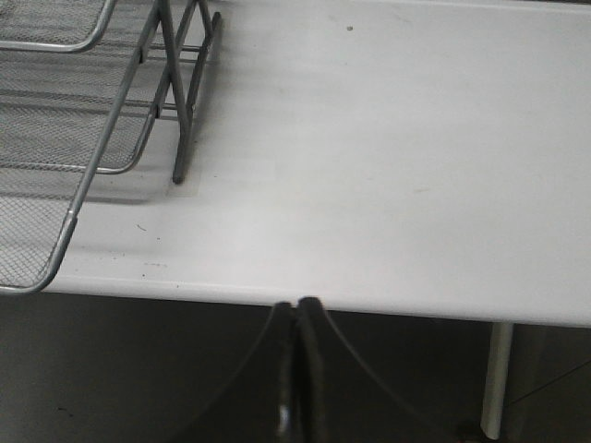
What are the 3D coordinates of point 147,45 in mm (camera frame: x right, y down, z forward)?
(-118, -134, 371)

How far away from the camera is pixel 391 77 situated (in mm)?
556

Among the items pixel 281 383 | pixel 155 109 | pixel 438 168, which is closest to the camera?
pixel 281 383

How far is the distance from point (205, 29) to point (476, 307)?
43.8 centimetres

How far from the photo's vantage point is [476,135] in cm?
50.3

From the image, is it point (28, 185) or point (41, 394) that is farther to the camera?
point (41, 394)

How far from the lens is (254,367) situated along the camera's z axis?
8.1cm

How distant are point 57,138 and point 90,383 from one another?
0.717 m

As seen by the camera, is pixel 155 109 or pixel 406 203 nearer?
pixel 155 109

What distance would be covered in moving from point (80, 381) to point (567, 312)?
3.177ft

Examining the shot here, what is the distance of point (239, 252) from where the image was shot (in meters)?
0.414

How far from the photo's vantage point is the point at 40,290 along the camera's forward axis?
0.936ft

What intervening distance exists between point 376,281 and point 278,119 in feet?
0.717

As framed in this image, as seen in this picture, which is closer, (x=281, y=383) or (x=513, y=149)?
(x=281, y=383)

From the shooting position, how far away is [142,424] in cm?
95.9

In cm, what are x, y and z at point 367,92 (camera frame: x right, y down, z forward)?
(8.9, -14.0, 53.9)

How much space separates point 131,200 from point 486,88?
42.4cm

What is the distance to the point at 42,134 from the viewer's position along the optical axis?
0.478 meters

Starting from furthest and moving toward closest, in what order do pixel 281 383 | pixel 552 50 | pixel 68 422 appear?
pixel 68 422 > pixel 552 50 > pixel 281 383

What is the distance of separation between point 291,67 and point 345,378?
20.76 inches

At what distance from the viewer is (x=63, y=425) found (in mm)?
961

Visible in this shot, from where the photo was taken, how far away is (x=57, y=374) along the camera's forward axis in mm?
1009

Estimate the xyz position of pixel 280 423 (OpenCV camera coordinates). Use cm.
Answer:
(-0.2, 3.0, 6.5)
